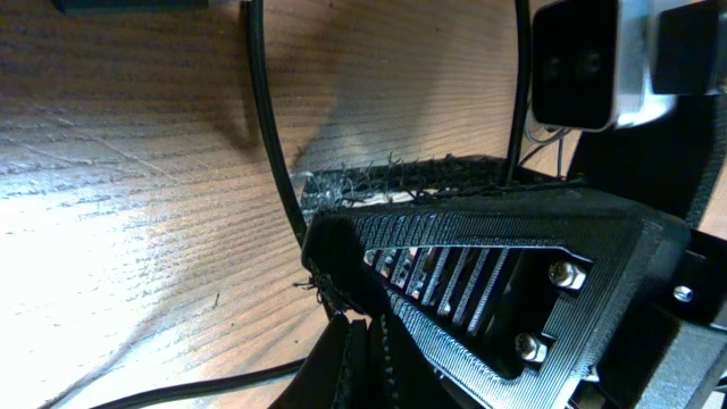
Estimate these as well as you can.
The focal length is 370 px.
Operator: Is pixel (670, 348) or pixel (274, 26) the nearer one?
(a) pixel (274, 26)
(b) pixel (670, 348)
Robot: b
Operator: How far apart, point to point, are pixel (42, 192) and pixel (585, 365)?
(a) 22.3 cm
(b) 12.6 cm
Robot: b
Operator: From the camera's point of view, is pixel (385, 75) or pixel (386, 216) farther away?
(a) pixel (386, 216)
(b) pixel (385, 75)
Robot: b
Operator: how far is it pixel (385, 75) to pixel (386, 216)
(a) 5.2 cm
(b) 15.9 cm
(c) 3.0 cm
(d) 9.1 cm
Robot: d
Operator: Quick check: how far is pixel (670, 348) from pixel (212, 244)?
(a) 3.7 cm
(b) 12.6 cm
(c) 6.8 cm
Robot: b
